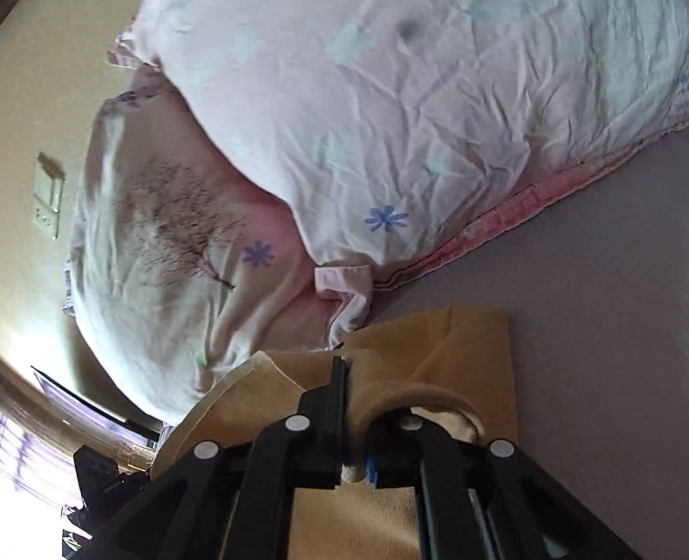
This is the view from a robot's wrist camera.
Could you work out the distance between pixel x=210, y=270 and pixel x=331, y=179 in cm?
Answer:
14.5
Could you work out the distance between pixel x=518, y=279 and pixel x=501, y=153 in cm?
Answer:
7.8
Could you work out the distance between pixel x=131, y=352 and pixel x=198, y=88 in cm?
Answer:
30.4
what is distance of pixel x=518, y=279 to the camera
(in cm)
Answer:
16.3
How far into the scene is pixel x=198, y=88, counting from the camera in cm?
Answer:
15.2
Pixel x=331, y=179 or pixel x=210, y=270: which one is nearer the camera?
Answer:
pixel x=331, y=179
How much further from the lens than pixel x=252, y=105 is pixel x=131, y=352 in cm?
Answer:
14.7
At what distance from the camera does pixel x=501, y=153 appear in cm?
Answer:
13.3
